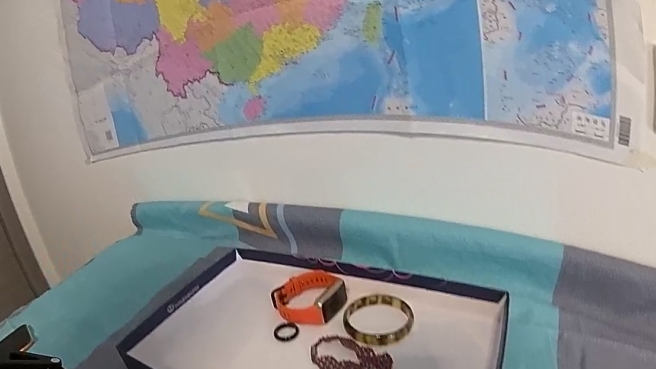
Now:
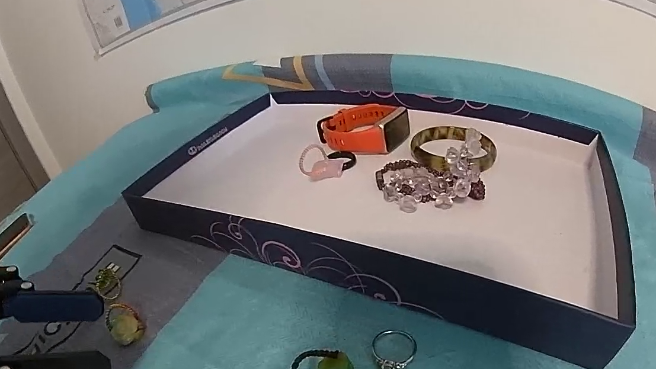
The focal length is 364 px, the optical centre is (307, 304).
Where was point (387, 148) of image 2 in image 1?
[325, 319]
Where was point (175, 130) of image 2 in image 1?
[157, 265]
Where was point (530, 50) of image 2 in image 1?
[462, 203]
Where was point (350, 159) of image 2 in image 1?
[295, 329]
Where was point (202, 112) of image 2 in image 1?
[180, 244]
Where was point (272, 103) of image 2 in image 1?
[238, 259]
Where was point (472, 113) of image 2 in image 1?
[399, 281]
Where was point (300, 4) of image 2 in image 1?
[266, 154]
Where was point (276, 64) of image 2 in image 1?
[244, 209]
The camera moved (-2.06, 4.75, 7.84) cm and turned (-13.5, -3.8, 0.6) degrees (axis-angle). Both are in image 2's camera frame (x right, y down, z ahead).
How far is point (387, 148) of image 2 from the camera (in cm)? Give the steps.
Same point in image 1: (325, 319)
Lens distortion: too large to triangulate
Depth ≈ 23.4 cm
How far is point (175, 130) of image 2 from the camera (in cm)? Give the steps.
Same point in image 1: (157, 265)
Lens distortion: too large to triangulate
Depth ≈ 39.3 cm
